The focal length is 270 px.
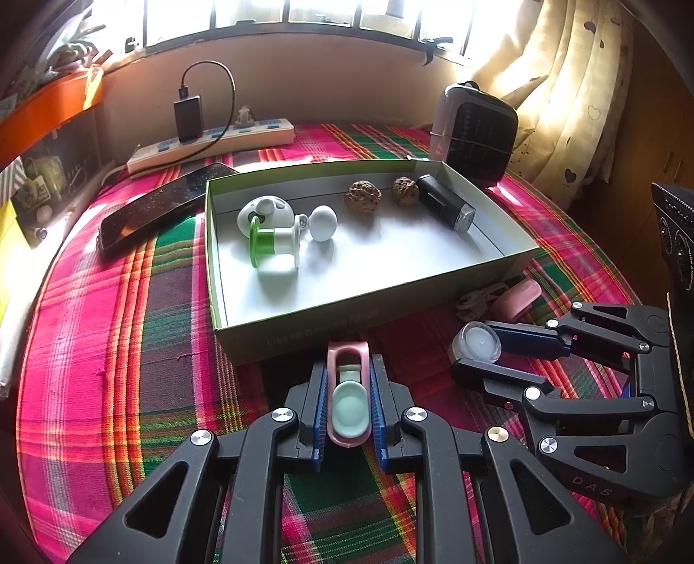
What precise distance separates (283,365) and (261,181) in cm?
15.0

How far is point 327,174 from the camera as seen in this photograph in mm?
219

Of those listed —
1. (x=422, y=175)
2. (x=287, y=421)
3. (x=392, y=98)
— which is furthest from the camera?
(x=392, y=98)

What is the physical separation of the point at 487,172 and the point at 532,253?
0.17 meters

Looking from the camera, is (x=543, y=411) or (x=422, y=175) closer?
(x=543, y=411)

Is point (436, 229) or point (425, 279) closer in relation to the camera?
point (425, 279)

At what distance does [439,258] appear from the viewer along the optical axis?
200mm

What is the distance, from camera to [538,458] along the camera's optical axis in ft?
0.22

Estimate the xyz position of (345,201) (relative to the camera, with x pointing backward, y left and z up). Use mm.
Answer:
(-215, 1, 79)

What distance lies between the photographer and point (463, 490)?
0.153 feet

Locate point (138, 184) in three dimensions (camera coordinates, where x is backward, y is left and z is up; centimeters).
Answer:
(-25.0, 27.5, 14.5)

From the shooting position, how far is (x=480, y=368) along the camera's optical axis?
11.4 cm

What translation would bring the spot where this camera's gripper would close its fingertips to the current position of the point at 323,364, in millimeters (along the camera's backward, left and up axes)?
(23, 9, 6)

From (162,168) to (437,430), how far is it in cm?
41.3

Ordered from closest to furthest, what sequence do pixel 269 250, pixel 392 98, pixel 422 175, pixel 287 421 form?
1. pixel 287 421
2. pixel 269 250
3. pixel 422 175
4. pixel 392 98

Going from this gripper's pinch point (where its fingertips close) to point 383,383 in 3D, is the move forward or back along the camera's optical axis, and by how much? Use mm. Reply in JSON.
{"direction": "back", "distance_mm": 36}

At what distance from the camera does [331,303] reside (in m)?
0.12

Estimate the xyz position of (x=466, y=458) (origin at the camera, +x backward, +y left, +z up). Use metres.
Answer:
(-0.063, -0.035, -0.049)

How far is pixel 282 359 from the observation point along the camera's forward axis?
0.13 metres

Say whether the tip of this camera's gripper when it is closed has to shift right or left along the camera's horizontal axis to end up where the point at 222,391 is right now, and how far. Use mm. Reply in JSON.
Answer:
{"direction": "left", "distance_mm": 63}

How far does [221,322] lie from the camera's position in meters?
0.12

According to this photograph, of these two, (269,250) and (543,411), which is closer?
(543,411)

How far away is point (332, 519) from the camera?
0.282ft

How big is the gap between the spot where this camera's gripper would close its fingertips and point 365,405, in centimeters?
3.5

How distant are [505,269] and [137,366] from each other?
0.830ft

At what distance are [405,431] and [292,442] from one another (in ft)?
0.11

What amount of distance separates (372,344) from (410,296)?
3.4 centimetres
